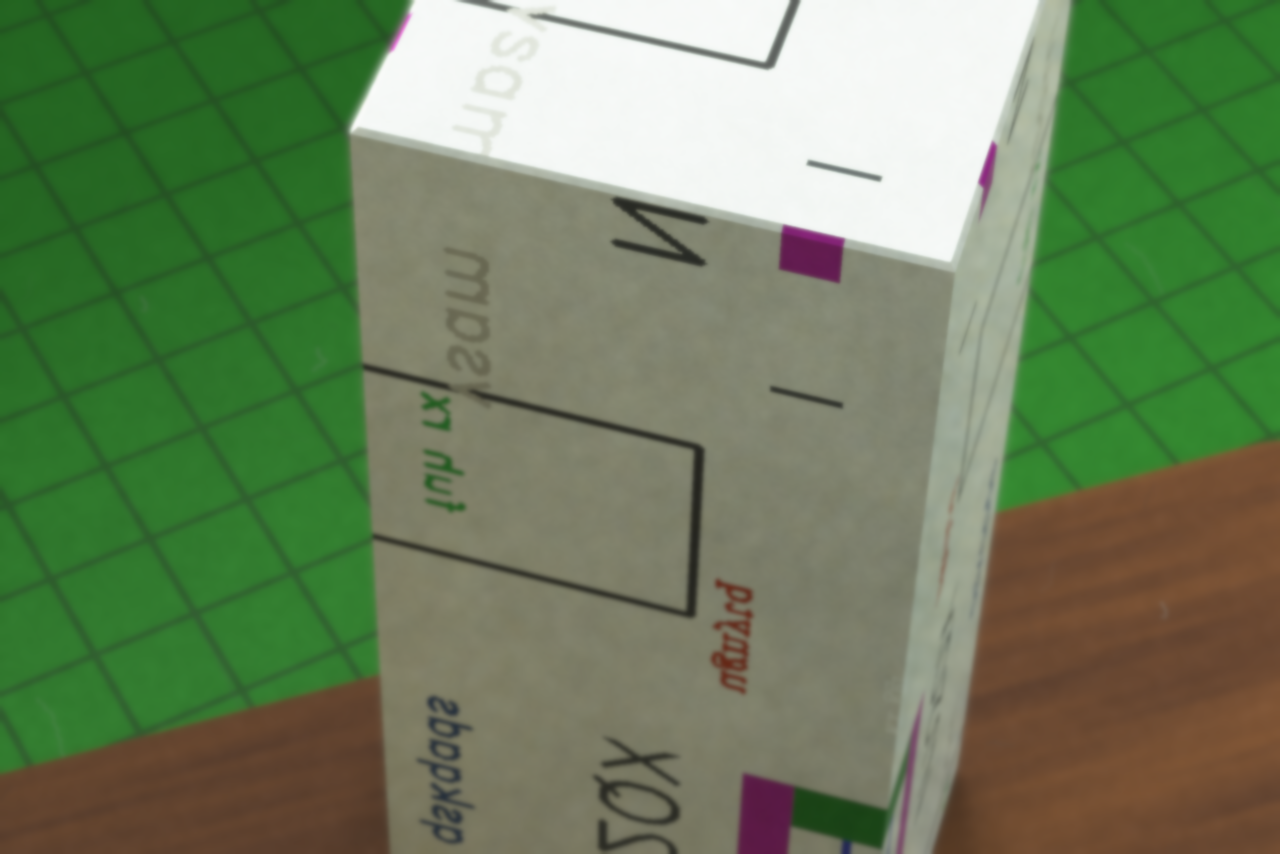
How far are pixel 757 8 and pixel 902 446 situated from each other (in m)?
0.058

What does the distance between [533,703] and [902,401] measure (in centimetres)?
9.5

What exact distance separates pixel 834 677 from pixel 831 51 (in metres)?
0.091

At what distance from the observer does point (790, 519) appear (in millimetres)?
471

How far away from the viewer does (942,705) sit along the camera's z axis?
0.566 metres

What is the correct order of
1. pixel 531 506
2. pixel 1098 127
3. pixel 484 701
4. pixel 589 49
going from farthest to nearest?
pixel 1098 127
pixel 484 701
pixel 531 506
pixel 589 49

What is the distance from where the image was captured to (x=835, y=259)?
43.2cm

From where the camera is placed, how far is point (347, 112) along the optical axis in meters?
0.736

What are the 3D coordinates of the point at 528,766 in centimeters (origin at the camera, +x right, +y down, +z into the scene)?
(-1.6, 4.9, 53.0)

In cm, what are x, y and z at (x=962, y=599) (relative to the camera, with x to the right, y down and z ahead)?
(4.9, 2.6, 55.5)

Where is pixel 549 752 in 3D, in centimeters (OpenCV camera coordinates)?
(-1.3, 4.7, 52.6)

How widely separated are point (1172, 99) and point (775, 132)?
31.7cm

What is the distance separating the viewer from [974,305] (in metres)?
0.462

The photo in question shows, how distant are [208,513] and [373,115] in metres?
0.237

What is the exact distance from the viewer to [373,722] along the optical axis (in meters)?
0.636

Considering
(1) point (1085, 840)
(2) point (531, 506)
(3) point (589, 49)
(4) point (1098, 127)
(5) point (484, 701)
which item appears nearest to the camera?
(3) point (589, 49)

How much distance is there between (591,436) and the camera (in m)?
0.470

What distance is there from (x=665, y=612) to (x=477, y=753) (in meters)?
0.052

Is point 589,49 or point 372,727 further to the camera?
point 372,727

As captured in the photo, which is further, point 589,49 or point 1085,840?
point 1085,840

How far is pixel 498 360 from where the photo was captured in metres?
0.464

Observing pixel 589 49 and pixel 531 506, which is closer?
pixel 589 49

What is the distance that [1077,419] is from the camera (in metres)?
0.687
